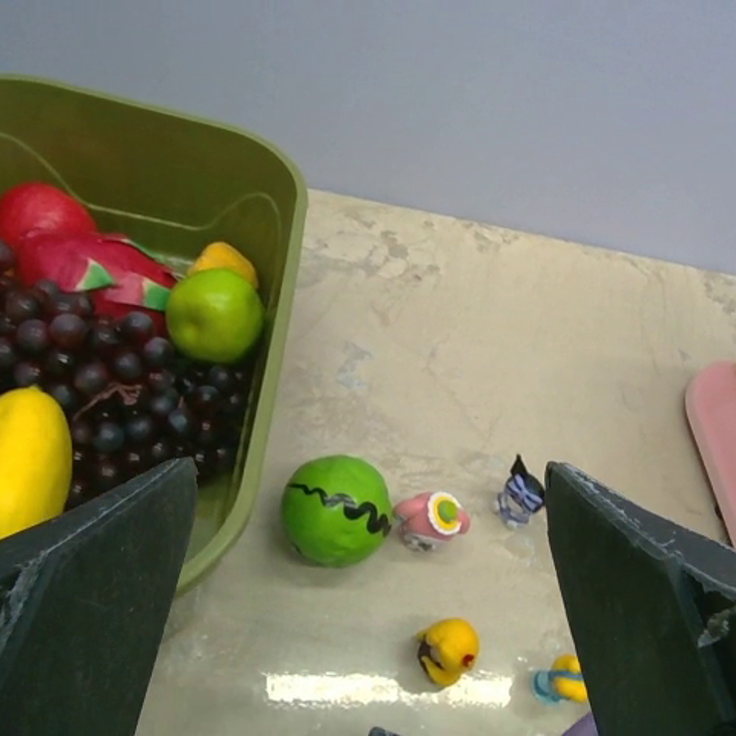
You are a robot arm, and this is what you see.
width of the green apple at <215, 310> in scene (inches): 2.7
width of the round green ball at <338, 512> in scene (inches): 3.1
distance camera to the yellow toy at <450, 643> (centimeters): 39.6
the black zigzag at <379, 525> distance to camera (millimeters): 421
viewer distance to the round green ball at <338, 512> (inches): 15.9
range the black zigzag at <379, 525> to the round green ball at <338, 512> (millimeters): 34
